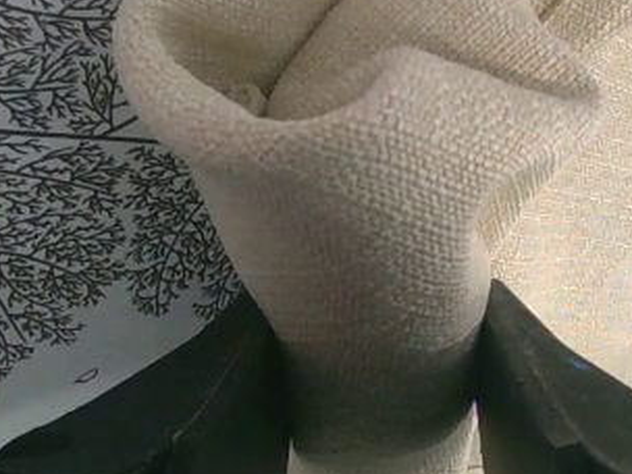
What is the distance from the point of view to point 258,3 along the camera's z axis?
111mm

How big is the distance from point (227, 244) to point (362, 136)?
31 millimetres

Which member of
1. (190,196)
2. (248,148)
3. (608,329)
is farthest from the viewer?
(608,329)

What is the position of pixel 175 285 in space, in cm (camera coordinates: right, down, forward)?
(-2.3, 0.8, 14.1)

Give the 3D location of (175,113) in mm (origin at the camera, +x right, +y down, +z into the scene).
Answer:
(-17, -15, 98)

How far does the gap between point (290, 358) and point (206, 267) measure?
0.083 feet

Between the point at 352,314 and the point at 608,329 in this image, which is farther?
the point at 608,329

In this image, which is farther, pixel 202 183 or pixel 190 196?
pixel 190 196

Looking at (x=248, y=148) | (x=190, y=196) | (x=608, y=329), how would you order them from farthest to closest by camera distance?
1. (x=608, y=329)
2. (x=190, y=196)
3. (x=248, y=148)

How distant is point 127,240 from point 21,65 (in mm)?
34

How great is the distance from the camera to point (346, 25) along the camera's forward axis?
0.116 metres

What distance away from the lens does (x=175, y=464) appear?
0.070 metres

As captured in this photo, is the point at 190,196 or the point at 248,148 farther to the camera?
the point at 190,196

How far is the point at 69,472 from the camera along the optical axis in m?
0.064

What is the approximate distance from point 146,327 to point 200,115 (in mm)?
56

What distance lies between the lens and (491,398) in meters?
0.117

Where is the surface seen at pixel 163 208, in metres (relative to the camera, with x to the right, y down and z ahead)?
(-0.023, -0.005, 0.129)

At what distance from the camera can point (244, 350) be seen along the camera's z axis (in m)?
0.105

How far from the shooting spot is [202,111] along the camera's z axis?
0.098m

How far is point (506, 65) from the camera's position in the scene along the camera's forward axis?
0.112 metres

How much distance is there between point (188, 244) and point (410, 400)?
4.4 centimetres

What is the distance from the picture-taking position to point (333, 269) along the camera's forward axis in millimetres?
108

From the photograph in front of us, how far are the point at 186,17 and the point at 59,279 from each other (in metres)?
0.046
